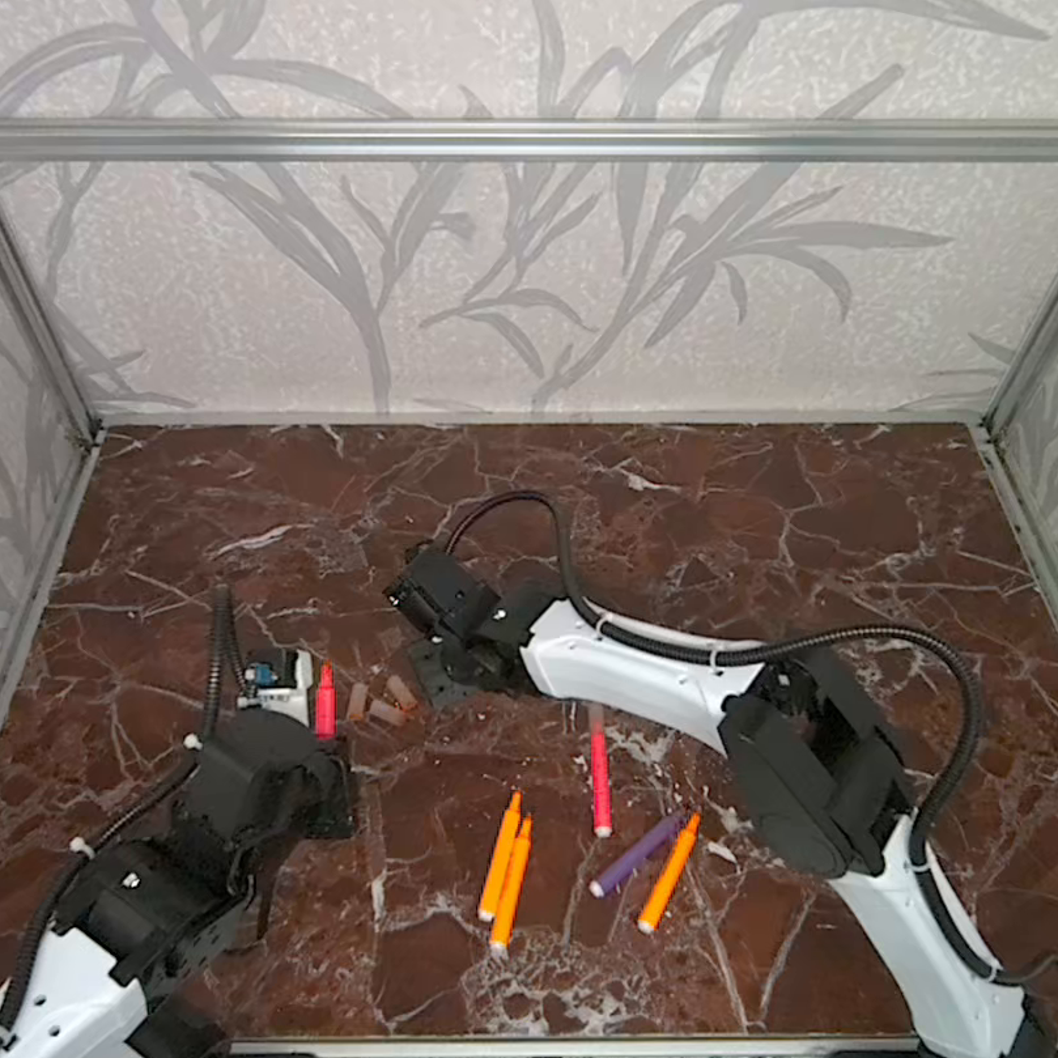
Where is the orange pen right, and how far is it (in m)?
(659, 897), 0.851 m
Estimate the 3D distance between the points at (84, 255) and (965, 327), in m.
1.046
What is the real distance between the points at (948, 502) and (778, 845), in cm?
70.3
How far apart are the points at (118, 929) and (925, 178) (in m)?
1.020
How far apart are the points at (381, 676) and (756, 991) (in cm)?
45.3
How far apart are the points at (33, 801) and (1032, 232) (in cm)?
120.4
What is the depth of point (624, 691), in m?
0.654
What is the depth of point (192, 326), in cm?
116.9
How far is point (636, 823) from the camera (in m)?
0.907
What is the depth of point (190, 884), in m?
0.566
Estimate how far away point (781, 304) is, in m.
1.159
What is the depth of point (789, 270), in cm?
111.8
